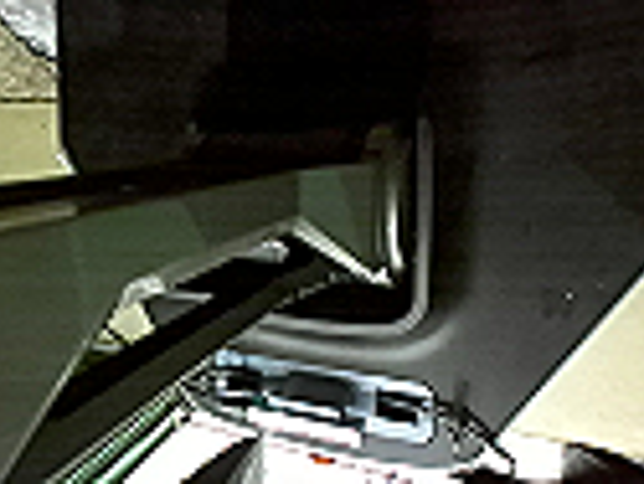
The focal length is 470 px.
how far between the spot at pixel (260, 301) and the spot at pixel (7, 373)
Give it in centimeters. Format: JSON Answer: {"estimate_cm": 12.7}
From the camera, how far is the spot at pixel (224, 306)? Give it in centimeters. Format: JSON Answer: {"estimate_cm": 22.0}
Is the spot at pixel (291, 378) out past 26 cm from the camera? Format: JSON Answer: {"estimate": true}
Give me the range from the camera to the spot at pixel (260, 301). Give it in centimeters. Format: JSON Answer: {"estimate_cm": 23.3}
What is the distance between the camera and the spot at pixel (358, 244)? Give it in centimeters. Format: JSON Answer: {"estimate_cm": 28.7}
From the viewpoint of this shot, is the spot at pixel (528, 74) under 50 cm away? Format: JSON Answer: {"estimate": true}
